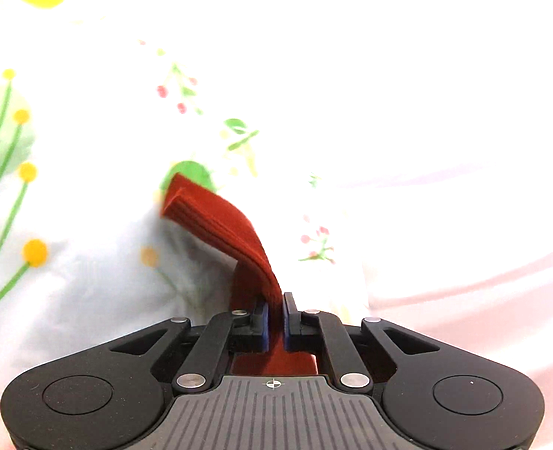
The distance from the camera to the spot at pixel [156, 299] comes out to 13.3 centimeters.
